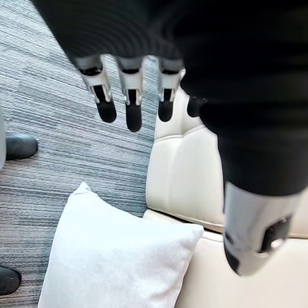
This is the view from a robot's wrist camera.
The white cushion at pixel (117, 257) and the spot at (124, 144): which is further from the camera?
the spot at (124, 144)
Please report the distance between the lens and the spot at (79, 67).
10 centimeters
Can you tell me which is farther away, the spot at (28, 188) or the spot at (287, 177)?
the spot at (28, 188)
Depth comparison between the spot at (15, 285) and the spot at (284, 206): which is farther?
the spot at (15, 285)
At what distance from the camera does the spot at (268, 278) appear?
33 centimeters
